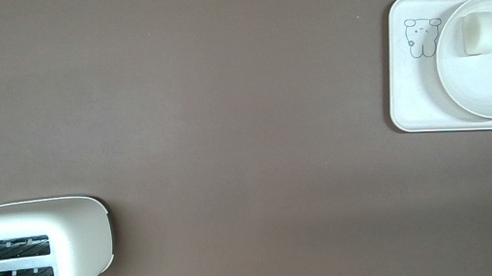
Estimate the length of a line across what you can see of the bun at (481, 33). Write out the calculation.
Real size ≈ 6.4 cm
Edge pixels: (481, 12), (481, 54)
Apparent size = 54 − 12 = 42 px
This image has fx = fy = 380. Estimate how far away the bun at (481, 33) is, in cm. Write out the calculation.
Depth = focal length × real size / apparent size = 380 × 6.4 / 42 = 57.9 cm
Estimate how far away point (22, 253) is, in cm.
52.1
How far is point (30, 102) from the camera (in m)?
0.63
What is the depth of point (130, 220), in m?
0.64
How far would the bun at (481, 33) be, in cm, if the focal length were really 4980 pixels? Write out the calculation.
Depth = focal length × real size / apparent size = 4980 × 6.4 / 42 = 758.9 cm
